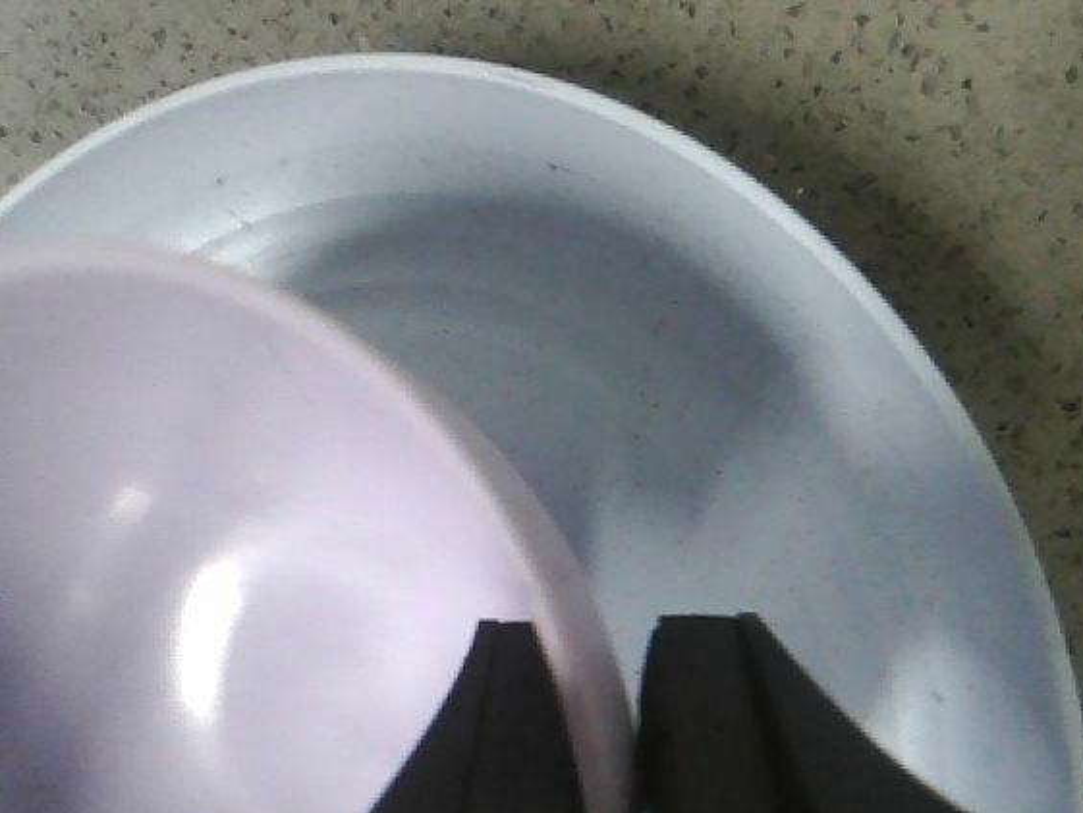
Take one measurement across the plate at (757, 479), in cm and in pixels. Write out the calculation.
True size ~ 16.6 cm
Opposite edges: (199, 86), (1078, 705)
Apparent size = sqrt((1078 - 199)**2 + (705 - 86)**2) = 1075 px
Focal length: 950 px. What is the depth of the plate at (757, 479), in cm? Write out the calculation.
Depth = focal length * true size / apparent size = 950 * 16.6 / 1075 = 14.7 cm
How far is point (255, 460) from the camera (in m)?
0.15
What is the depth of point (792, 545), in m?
0.15
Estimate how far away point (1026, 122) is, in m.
0.16
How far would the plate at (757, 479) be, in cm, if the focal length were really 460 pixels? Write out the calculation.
Depth = focal length * true size / apparent size = 460 * 16.6 / 1075 = 7.1 cm
